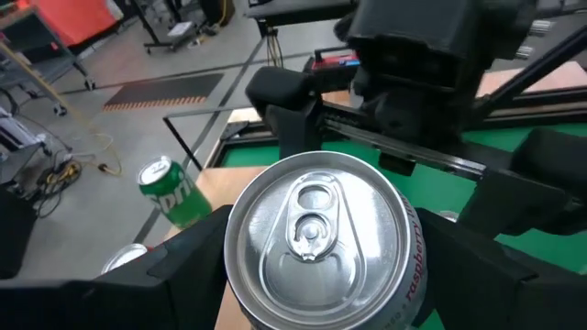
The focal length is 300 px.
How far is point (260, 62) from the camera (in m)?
2.928
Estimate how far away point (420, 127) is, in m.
0.148
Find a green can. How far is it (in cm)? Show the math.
Location: (168, 187)
Edges: (155, 207), (190, 177)
Span in pixels = sqrt((190 - 155)**2 + (207 - 177)**2) = 46 px
Physical span ~ 6.4 cm
Distance = focal length * physical span / span in pixels = 300 * 6.4 / 46 = 41.7 cm
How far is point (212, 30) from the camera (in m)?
3.879
